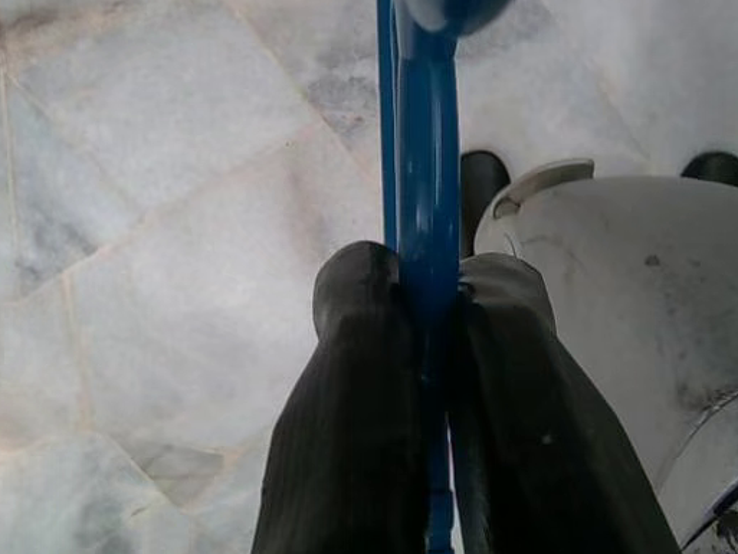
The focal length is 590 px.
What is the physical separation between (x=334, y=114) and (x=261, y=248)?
6.70 inches

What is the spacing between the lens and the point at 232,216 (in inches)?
25.72

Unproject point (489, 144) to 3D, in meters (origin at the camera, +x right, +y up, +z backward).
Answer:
(0.127, 0.139, -0.602)

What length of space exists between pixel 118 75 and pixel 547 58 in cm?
45.3

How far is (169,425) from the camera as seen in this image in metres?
0.74

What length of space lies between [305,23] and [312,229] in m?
0.22

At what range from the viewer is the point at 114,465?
762 millimetres

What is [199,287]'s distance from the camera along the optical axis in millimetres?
679

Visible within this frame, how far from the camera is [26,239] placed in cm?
68.9

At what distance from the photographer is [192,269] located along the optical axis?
0.68 metres

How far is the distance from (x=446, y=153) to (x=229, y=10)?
59.9 cm

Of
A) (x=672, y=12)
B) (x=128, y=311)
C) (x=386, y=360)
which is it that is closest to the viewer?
(x=386, y=360)

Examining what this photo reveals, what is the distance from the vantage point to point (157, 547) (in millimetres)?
790

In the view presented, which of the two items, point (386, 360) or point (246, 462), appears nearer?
point (386, 360)

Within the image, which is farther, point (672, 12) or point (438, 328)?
point (672, 12)

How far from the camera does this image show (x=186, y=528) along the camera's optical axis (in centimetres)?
78.1

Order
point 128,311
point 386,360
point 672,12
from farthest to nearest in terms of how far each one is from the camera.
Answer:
point 128,311, point 672,12, point 386,360

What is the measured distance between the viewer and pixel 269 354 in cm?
68.9

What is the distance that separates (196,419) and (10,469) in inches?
10.88

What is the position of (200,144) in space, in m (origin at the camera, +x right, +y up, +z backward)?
(-0.184, 0.146, -0.637)

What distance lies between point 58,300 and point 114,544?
0.34 m

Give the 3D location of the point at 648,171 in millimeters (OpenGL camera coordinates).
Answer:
(290, 109, -592)
